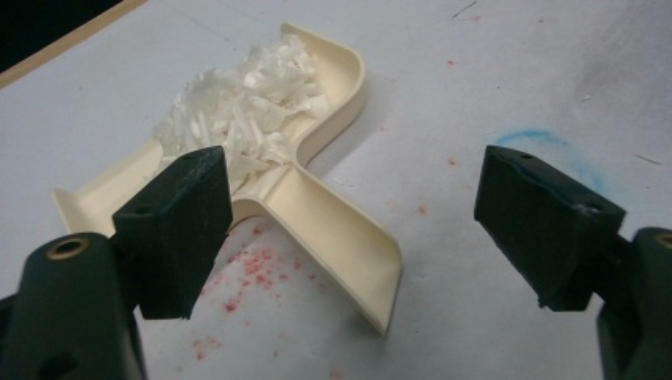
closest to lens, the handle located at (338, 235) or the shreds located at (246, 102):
The handle
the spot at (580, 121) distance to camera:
15.6 centimetres
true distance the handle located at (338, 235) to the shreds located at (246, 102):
8.3 centimetres
